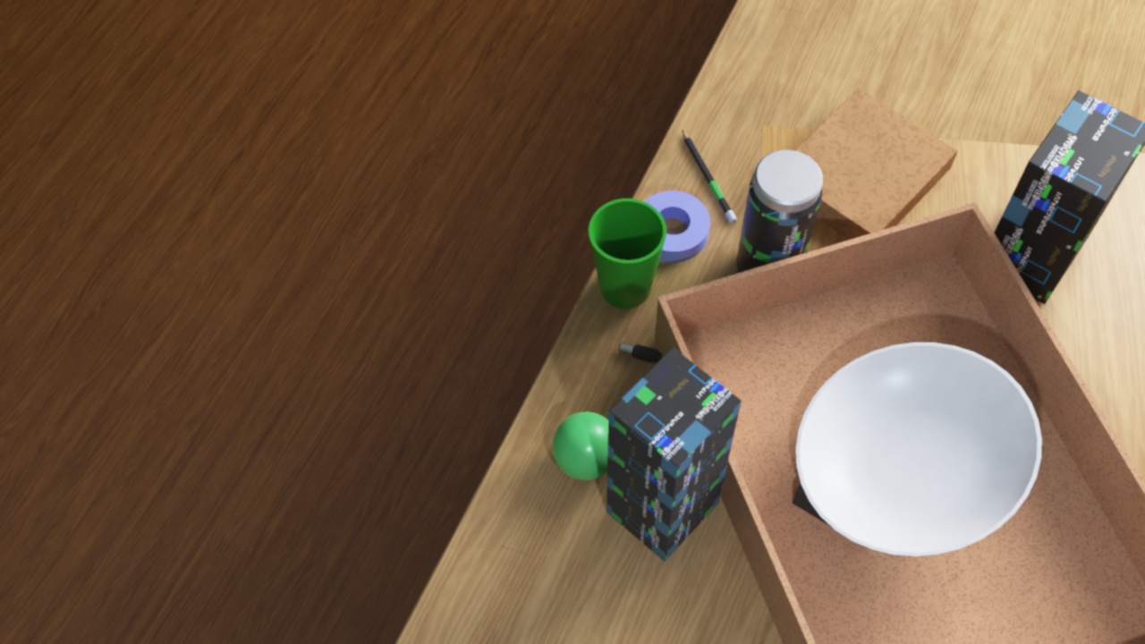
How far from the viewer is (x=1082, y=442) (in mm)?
1060

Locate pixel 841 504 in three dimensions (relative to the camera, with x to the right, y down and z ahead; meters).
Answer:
(0.215, 0.146, 1.023)

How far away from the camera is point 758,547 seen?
1.001 m

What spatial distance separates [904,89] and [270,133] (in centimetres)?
126.9

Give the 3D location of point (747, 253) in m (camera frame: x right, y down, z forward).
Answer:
(0.156, -0.061, 1.136)

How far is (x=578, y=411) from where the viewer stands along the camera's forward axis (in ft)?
3.669

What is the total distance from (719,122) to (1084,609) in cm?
56.4

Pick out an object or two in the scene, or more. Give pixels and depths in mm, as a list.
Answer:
- ball (581,445): 1043 mm
- plug (640,352): 1133 mm

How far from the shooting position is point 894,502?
102.1 cm

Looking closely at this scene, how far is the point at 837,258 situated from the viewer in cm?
112.4

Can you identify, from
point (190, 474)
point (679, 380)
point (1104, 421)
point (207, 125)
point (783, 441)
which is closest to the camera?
point (679, 380)

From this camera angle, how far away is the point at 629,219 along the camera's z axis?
113.4 centimetres

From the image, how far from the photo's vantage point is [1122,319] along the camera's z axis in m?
1.155

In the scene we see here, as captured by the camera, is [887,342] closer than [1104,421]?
No

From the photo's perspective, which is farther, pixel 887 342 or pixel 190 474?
pixel 190 474

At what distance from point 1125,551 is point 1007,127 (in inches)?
17.39

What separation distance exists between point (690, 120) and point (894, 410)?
0.380m

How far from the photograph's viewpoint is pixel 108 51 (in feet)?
7.611
